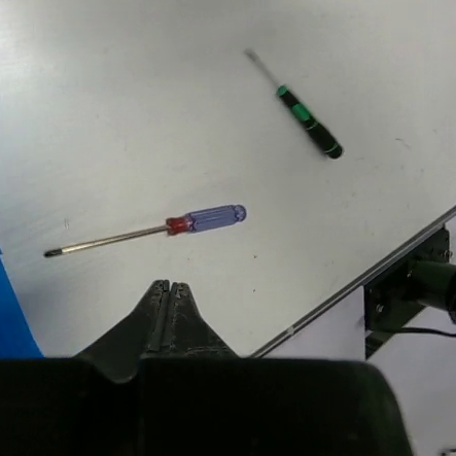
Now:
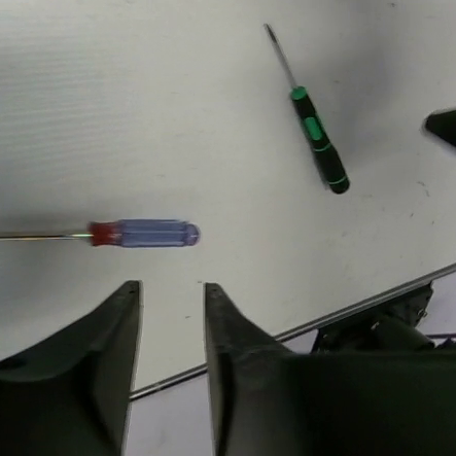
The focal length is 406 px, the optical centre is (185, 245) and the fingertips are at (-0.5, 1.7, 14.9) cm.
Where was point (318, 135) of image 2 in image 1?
[306, 116]
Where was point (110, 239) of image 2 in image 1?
[184, 228]
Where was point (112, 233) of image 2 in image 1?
[185, 223]
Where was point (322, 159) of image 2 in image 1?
[314, 134]
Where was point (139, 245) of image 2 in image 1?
[205, 228]
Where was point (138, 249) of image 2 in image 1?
[206, 231]
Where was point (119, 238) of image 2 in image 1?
[191, 226]
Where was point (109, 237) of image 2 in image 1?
[183, 226]
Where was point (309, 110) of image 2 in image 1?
[293, 100]
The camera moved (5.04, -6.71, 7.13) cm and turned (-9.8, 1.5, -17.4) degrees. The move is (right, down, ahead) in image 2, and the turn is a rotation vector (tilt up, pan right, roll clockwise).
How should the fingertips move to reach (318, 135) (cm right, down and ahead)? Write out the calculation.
Match in image 1: (306, 116)
Lens distortion: small
With the camera's turn undone = (306, 116) rotated by (9.8, -1.5, 17.4) degrees = (347, 81)
Shift in y = 81 − 135 = -54 px
Pixels from centre = 81 − 245 = -164 px
Depth = (focal length × move down − pixels from centre × move ahead) ÷ shift = (406 × (-6.71) − (-164) × 7.13) ÷ (-54) = (-2724.26 − (-1169.32)) ÷ (-54) = -1554.94 ÷ (-54) = 28.8 cm
Right of the camera ≈ 9.5 cm
Down from the camera ≈ -7.9 cm
Offset = (right, down, depth) − fingertips = (9.5, -7.9, 28.8) − (-0.5, 1.7, 14.9) = (10.0, -9.6, 13.9) cm
Between the fingers? no
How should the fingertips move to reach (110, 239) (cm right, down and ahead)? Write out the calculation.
Match in image 1: (184, 228)
Lens distortion: small
With the camera's turn undone = (184, 228) rotated by (9.8, -1.5, 17.4) degrees = (189, 157)
Shift in y = 157 − 239 = -82 px
Pixels from centre = 157 − 245 = -88 px
Depth = (focal length × move down − pixels from centre × move ahead) ÷ shift = (406 × (-6.71) − (-88) × 7.13) ÷ (-82) = (-2724.26 − (-627.44)) ÷ (-82) = -2096.82 ÷ (-82) = 25.6 cm
Right of the camera = (x − centre x) × depth ÷ focal length = (110 − 185) × 25.6 ÷ 406 = -4.7 cm
Down from the camera = (y − centre y) × depth ÷ focal length = (239 − 245) × 25.6 ÷ 406 = -0.4 cm
Offset = (right, down, depth) − fingertips = (-4.7, -0.4, 25.6) − (-0.5, 1.7, 14.9) = (-4.2, -2.1, 10.7) cm
Between the fingers? no
